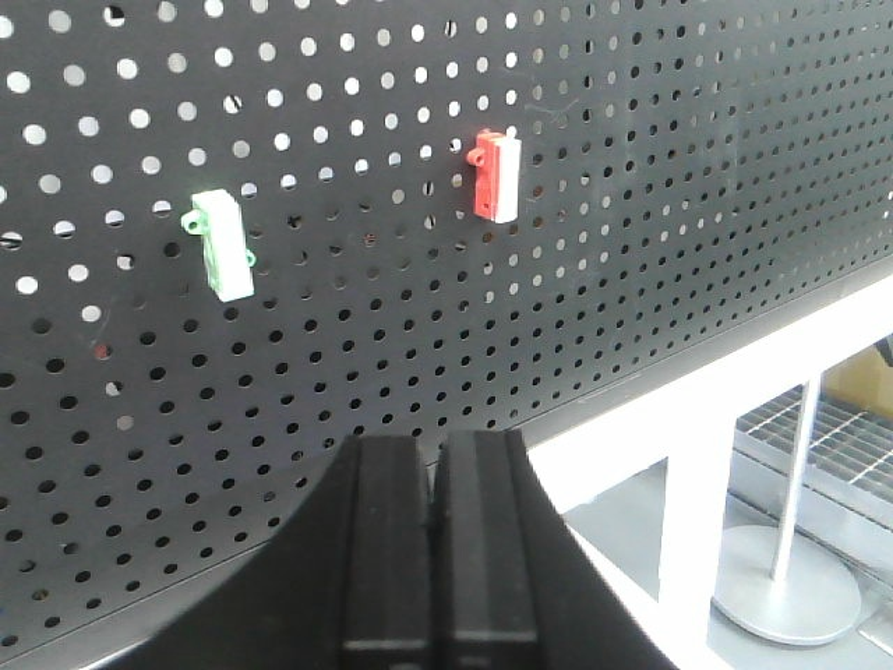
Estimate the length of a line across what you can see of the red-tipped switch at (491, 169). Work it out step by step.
Real size ≈ 3.9 cm
Edge pixels: (489, 219), (494, 131)
Size in pixels = √((494 − 489)² + (219 − 131)²) = 88 px
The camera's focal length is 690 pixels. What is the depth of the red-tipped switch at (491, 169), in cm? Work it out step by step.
Distance = focal length × real size ÷ size in pixels = 690 × 3.9 ÷ 88 = 30.6 cm
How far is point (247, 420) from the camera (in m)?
0.30
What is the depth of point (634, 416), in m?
0.44
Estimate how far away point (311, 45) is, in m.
0.26
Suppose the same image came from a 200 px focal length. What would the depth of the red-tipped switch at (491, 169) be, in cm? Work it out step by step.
Distance = focal length × real size ÷ size in pixels = 200 × 3.9 ÷ 88 = 8.9 cm
